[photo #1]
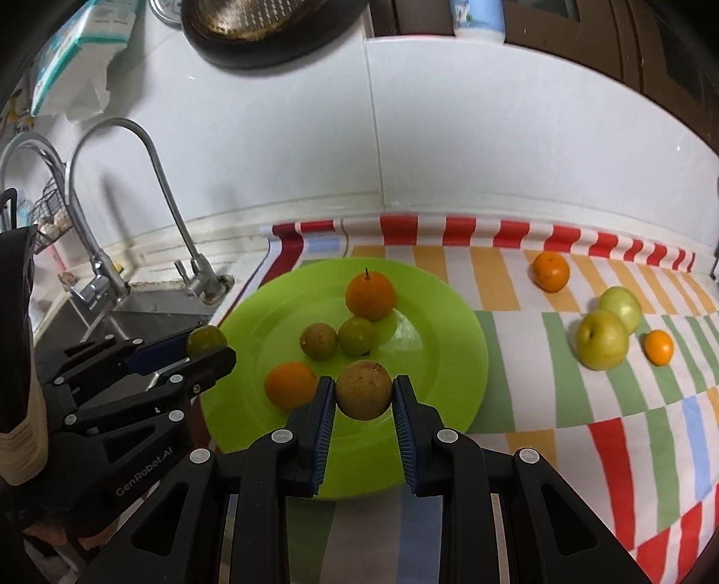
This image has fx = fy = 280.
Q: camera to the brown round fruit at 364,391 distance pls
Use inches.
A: 4.1 in
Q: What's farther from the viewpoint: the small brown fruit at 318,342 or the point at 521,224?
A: the point at 521,224
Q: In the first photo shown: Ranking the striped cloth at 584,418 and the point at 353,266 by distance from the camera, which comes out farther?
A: the point at 353,266
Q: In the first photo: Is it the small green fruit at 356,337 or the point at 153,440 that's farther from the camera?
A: the small green fruit at 356,337
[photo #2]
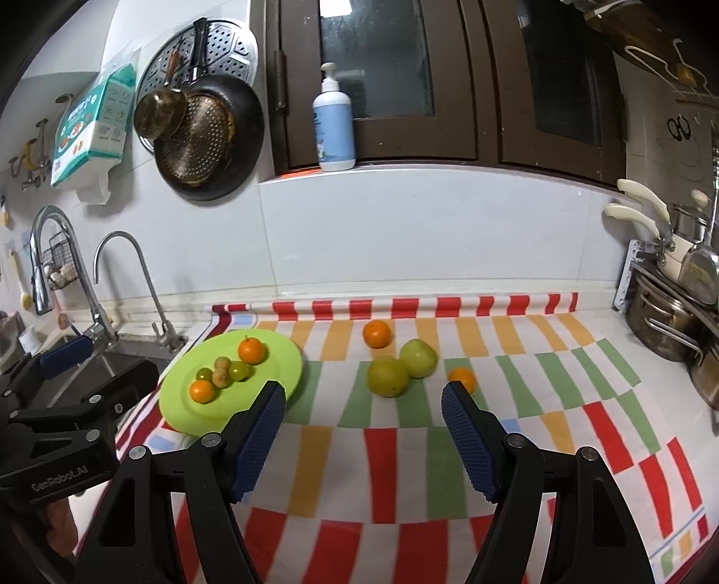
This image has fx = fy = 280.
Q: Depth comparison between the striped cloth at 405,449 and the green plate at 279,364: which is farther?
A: the green plate
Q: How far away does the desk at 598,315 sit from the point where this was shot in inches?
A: 16.6 in
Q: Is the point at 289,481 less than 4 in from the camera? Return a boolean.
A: false
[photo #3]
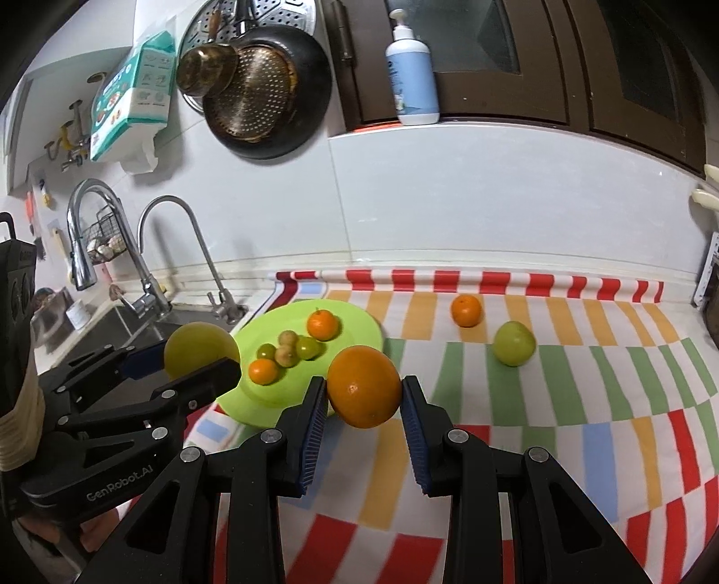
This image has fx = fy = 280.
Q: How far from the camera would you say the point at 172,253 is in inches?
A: 22.5 in
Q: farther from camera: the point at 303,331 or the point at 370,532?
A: the point at 303,331
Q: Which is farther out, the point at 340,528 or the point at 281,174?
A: the point at 281,174
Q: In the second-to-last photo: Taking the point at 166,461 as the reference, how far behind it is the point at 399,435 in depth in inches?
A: 8.3 in
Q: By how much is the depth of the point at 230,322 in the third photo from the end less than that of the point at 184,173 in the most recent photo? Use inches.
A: 7.6 in
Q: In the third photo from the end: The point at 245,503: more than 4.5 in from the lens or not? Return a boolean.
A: false
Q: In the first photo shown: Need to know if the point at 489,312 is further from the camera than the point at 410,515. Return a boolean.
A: true
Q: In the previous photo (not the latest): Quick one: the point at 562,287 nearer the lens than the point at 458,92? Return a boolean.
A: false
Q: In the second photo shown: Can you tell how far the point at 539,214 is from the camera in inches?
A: 15.1 in
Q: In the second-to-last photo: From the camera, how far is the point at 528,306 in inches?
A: 17.4 in
